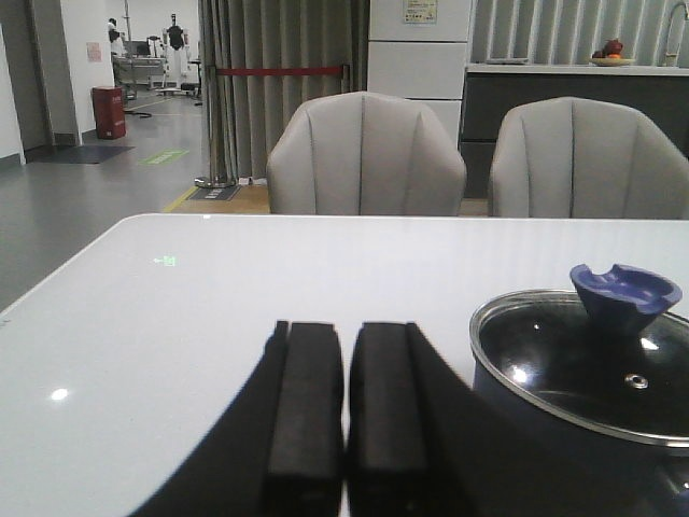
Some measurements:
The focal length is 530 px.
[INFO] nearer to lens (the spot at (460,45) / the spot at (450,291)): The spot at (450,291).
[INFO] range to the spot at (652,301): 31.7 cm.
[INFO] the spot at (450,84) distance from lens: 275.7 cm.
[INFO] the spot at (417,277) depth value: 65.7 cm.
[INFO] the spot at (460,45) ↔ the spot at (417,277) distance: 232.4 cm.
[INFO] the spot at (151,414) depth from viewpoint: 40.6 cm.
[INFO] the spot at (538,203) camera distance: 126.2 cm.
